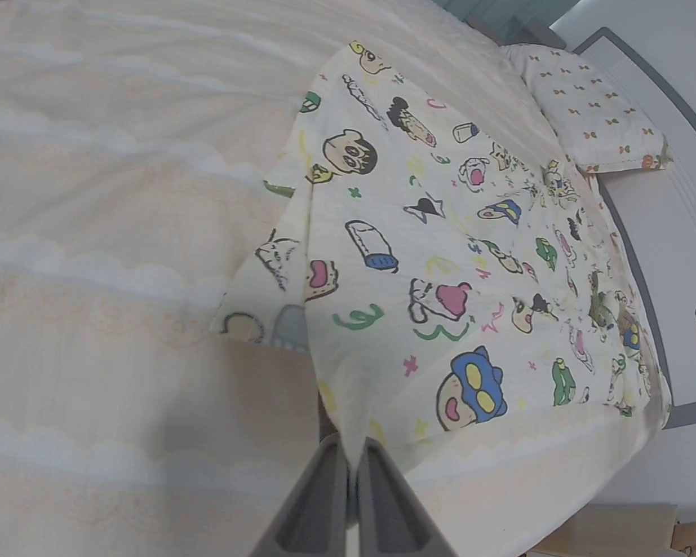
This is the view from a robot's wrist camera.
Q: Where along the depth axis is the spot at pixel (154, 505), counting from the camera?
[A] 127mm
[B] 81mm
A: [B]
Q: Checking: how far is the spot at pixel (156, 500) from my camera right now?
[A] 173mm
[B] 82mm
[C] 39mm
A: [B]
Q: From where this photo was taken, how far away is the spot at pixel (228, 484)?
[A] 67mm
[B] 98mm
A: [B]
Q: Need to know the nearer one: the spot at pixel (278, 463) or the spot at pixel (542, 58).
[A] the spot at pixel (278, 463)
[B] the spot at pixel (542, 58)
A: [A]
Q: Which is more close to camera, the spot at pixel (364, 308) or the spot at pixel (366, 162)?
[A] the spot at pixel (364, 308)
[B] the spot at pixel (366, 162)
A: [A]
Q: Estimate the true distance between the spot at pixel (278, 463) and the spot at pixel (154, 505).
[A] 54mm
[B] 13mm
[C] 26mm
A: [A]
